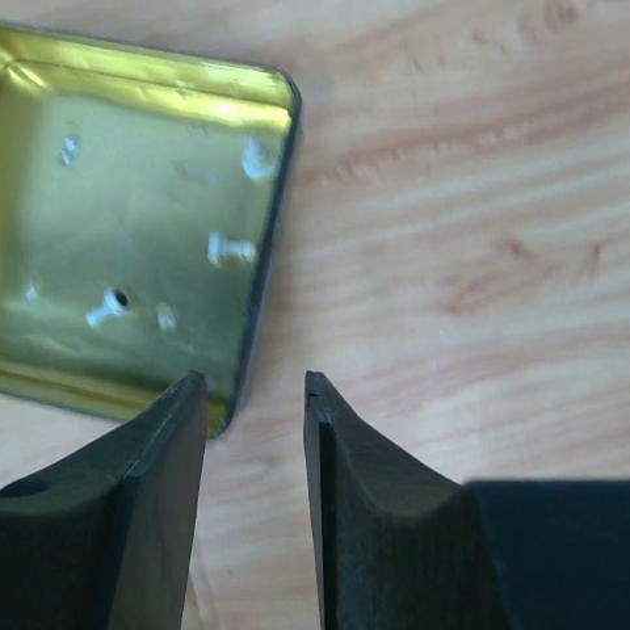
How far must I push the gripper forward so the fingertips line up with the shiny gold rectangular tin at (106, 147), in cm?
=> About 18.3 cm.
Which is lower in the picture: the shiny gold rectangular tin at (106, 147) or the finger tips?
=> The finger tips.
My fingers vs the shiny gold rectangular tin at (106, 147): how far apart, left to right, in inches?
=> 3.4 in left.
